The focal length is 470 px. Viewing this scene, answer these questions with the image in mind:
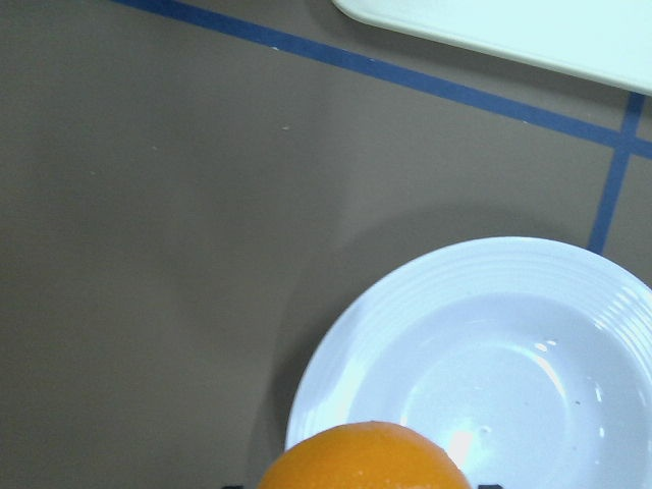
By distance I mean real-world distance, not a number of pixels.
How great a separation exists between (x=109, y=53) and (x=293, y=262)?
15.3 cm

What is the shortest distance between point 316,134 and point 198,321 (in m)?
0.122

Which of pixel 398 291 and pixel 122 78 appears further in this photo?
pixel 122 78

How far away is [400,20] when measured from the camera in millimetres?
255

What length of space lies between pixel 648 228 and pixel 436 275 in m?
0.137

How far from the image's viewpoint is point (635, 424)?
0.786 ft

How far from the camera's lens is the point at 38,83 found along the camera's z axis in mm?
257

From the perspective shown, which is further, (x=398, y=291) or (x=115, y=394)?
(x=115, y=394)

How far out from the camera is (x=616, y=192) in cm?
26.9

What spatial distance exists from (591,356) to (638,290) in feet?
0.132

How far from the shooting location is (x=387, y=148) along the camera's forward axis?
26.4cm

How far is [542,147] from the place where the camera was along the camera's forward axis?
0.267 m

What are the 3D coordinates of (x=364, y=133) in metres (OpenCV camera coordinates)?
(0.021, -0.063, 0.263)

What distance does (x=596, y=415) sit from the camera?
24.8cm

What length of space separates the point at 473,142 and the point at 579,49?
0.258 ft

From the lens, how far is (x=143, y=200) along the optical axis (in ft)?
0.852

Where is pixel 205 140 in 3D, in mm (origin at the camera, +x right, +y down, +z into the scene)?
(-66, -59, 260)

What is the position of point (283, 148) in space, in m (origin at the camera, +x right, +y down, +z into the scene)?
(-0.023, -0.054, 0.262)

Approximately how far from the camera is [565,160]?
26.8 centimetres

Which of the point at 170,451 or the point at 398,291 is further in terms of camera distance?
the point at 170,451

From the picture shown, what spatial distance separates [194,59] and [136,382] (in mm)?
180
